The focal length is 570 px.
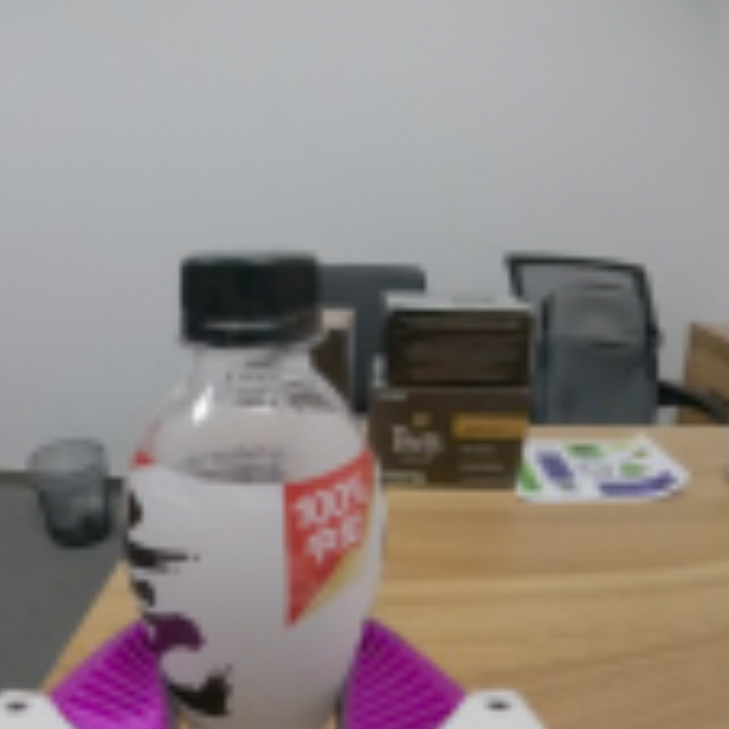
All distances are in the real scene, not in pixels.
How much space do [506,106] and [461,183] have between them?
302 millimetres

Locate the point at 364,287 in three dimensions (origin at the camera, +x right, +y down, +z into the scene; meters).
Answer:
(0.004, -0.202, 1.470)

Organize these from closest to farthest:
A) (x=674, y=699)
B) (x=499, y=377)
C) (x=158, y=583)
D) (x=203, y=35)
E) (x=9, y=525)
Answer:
1. (x=158, y=583)
2. (x=674, y=699)
3. (x=499, y=377)
4. (x=203, y=35)
5. (x=9, y=525)

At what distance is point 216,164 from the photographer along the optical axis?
1597 millimetres

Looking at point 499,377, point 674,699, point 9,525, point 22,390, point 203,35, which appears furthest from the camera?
point 22,390

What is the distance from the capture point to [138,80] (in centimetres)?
150.3

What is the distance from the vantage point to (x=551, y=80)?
1.571m

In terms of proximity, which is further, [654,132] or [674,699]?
[654,132]

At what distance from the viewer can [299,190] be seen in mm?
1637

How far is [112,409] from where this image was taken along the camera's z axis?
178.4cm

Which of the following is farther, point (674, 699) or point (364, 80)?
point (364, 80)

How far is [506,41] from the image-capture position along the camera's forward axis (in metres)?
1.533

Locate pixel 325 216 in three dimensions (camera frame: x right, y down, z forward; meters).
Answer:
(-0.106, -0.448, 1.662)

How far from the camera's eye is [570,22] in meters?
1.516

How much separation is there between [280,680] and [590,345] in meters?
1.273

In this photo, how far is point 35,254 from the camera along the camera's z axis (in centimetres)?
162.7

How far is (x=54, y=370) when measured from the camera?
1.737m

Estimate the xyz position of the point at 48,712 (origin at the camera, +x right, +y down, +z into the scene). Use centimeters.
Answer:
(-5.7, 6.6, 7.9)

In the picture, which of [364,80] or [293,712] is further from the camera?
[364,80]

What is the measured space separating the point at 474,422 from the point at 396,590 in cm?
18.1

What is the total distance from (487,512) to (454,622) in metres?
0.150

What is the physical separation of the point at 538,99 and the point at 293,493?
1823 mm

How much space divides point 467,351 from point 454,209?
4.217 feet
